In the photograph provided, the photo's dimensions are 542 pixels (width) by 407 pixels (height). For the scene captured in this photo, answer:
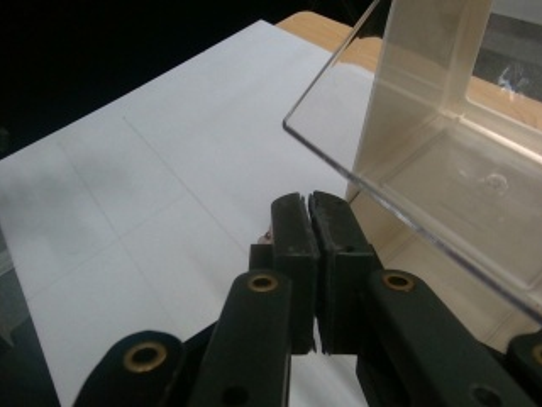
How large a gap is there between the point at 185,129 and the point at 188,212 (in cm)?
14.1

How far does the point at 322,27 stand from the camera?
0.625 metres

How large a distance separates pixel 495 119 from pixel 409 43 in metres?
0.088

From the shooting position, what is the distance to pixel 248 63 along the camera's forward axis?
56.6 cm

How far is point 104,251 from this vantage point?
0.392 m

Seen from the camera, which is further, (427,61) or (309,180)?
(309,180)

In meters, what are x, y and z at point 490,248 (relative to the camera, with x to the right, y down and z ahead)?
(0.115, 0.024, 0.191)

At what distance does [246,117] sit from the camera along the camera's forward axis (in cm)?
48.8

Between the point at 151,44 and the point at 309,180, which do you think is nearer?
the point at 309,180

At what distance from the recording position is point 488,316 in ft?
0.945

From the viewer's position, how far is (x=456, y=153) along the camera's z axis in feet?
0.757

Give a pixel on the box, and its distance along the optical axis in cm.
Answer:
[500,192], 21.0 cm

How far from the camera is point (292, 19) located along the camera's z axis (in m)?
0.655

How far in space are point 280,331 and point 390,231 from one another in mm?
295

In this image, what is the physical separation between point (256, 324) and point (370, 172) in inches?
7.29

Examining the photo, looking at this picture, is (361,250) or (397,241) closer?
(361,250)

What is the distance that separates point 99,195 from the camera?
44.4 cm

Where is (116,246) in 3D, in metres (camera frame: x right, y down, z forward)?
(-0.166, 0.046, 0.394)
